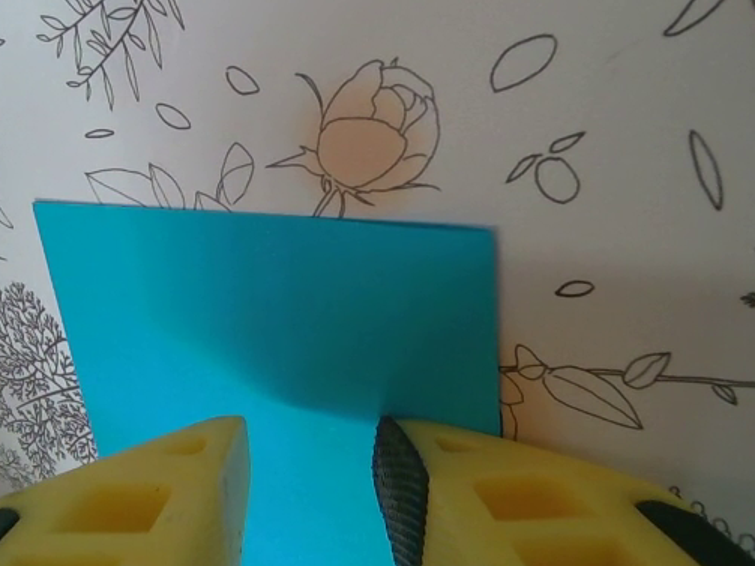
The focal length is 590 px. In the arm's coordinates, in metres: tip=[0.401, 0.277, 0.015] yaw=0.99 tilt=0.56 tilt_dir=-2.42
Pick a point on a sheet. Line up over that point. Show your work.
Sheet: pixel (284, 307)
Where the gripper would land: (336, 426)
Error right in the image ≈ -0.009 m
Error up in the image ≈ 0.019 m
Image right, in the arm's axes = (cos(yaw), sin(yaw)) = (cos(0.99), sin(0.99)) = (0.549, 0.836)
Image up, in the arm's axes = (-sin(yaw), cos(yaw)) = (-0.836, 0.549)
Move = error right * image right + error up * image up = -0.009 * (0.549, 0.836) + 0.019 * (-0.836, 0.549) = (-0.021, 0.003) m
New position = tip + move = (0.401, 0.277) + (-0.021, 0.003) = (0.380, 0.280) m
Distance to move = sqrt((-0.021)^2 + 0.003^2) = 0.021 m
Lined up before the move (within 0.02 m)? 0.021 >= 0.02, so no
